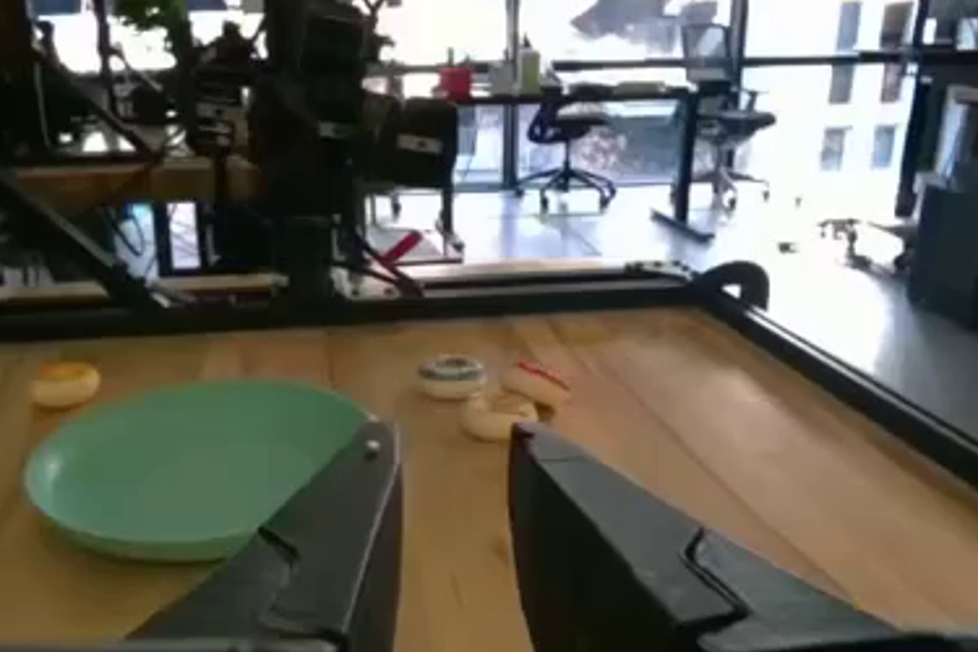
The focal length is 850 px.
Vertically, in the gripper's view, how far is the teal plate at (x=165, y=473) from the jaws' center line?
19.7 cm down

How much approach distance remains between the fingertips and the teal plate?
33.9 cm

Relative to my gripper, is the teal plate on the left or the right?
left

